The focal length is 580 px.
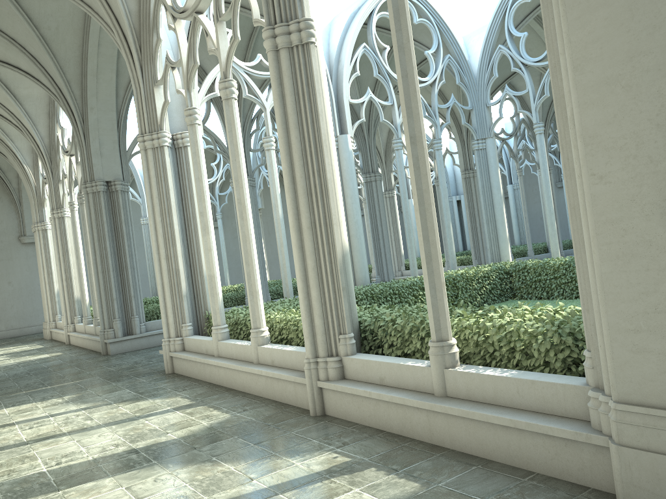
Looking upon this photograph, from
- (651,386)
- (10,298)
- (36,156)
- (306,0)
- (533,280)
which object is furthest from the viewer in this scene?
(10,298)

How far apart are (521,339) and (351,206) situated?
730cm

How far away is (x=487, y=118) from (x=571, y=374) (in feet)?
37.1

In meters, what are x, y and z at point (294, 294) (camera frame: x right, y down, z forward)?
(-1.14, 1.34, 17.07)

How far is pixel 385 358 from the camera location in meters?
5.48

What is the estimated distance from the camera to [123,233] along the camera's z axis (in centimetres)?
1372

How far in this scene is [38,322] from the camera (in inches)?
949

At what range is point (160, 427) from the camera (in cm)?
627

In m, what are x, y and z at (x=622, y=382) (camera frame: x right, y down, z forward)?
(1.62, 0.74, 3.23)

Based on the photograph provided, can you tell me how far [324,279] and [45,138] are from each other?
47.2 ft

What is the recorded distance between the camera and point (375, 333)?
6.25 meters

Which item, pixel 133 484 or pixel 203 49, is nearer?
pixel 133 484

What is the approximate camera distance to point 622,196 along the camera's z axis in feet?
10.3

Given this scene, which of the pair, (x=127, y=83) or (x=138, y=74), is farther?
(x=127, y=83)

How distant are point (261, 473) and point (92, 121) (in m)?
11.4

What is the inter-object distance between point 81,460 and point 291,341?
117 inches

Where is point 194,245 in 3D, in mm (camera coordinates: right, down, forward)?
(-2381, -73, 9937)

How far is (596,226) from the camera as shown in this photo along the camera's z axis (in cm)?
327

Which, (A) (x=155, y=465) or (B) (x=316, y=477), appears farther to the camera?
(A) (x=155, y=465)

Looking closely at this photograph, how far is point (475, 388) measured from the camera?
4433mm

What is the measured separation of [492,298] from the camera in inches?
510

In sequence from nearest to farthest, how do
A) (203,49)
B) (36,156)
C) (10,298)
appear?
1. (203,49)
2. (36,156)
3. (10,298)

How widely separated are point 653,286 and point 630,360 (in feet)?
1.47
